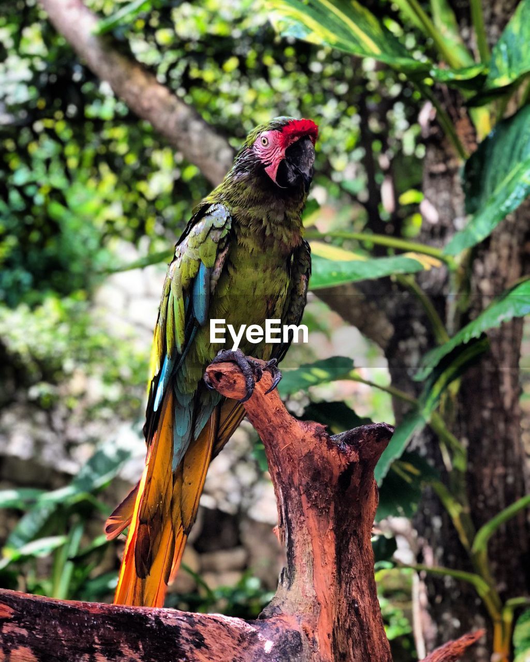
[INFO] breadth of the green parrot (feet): 0.6
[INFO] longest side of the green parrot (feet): 2.3
